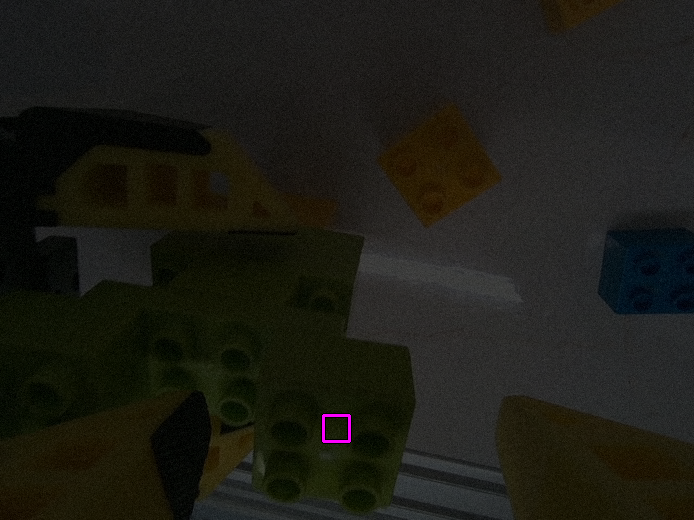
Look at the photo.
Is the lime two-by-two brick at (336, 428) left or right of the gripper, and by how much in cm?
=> Left: 0.3cm.
